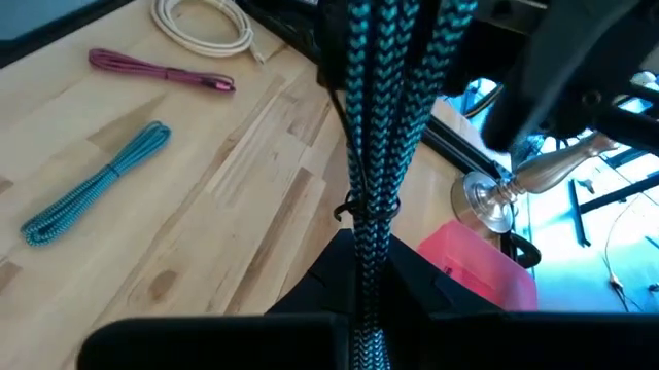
Looking through the camera, pixel (62, 342) is about 26.3 centimeters away.
Relative to the camera, pixel (615, 80) sits at a depth of 10.0 centimeters.
Along the camera's viewing axis, pixel (505, 235) is 61.9 centimeters out.
Seen from the camera, pixel (276, 146) lies further off than pixel (377, 218) by about 39.1 centimeters.
